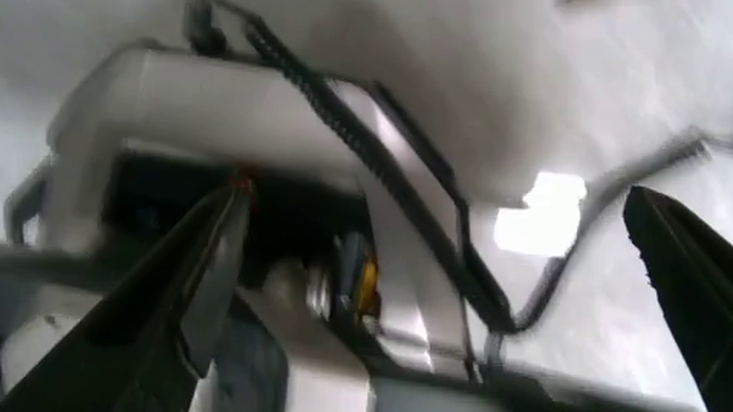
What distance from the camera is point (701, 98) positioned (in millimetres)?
610

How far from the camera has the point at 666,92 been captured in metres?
0.620

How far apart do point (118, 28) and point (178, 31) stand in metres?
0.095

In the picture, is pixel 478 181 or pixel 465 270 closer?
pixel 465 270

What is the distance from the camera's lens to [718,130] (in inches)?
24.12

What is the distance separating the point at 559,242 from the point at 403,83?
0.318 metres

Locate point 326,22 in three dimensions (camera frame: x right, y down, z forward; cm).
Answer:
(-5.3, -24.9, 68.9)

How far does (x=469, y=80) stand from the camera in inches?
26.49

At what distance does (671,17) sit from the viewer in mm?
598

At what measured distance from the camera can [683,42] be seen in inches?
23.62

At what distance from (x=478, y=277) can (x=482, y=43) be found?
0.330 m

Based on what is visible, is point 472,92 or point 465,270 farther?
point 472,92

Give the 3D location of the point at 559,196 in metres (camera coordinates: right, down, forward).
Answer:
(0.272, -0.013, 0.688)

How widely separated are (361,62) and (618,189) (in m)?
0.397

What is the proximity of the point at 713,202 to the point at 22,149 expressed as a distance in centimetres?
104.8

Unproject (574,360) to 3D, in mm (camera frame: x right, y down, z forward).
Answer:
(325, 242, 756)

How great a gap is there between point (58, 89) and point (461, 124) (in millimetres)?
615

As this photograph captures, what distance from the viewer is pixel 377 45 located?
26.95 inches

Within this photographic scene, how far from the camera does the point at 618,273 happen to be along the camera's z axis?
2.297ft

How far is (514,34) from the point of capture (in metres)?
0.646
